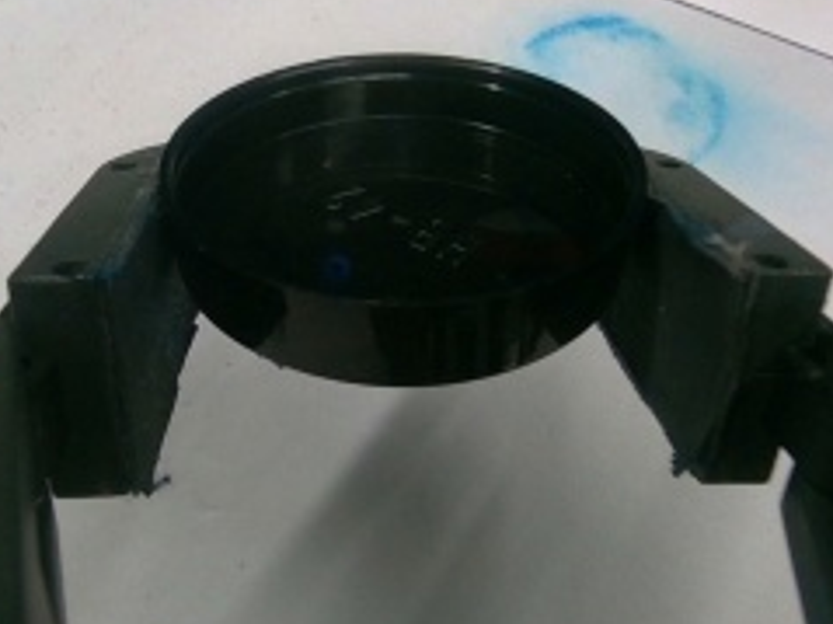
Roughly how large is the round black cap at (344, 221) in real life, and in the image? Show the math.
Real size ≈ 4.9 cm
Opposite edges: (165, 221), (643, 221)
Size in the image = 643 - 165 = 478 px
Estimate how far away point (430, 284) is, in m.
0.085
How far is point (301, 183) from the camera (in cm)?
9.6
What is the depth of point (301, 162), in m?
0.097
